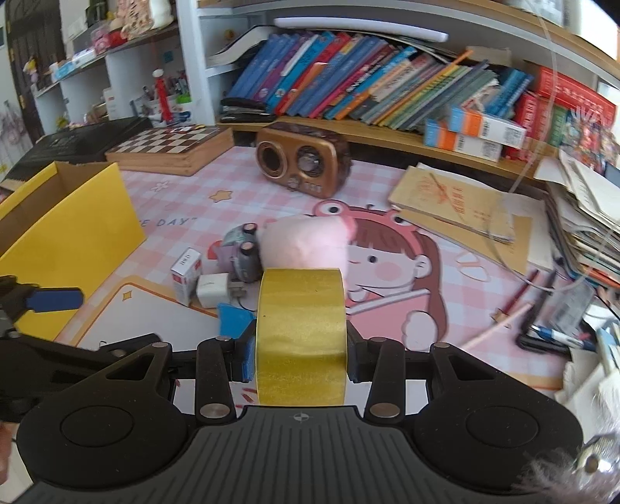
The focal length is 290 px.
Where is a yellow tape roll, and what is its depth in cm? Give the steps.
Position in the image: (302, 319)
Endpoints: (256, 337), (346, 337)
Apparent size = 346 - 256 = 90 px
Physical size ≈ 3.7 cm
Distance from the camera = focal length · physical size / apparent size = 290 · 3.7 / 90 = 11.9 cm
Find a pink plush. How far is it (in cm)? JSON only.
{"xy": [298, 242], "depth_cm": 22.4}
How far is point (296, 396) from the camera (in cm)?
11.6
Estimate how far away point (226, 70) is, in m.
0.55
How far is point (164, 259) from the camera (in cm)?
32.8
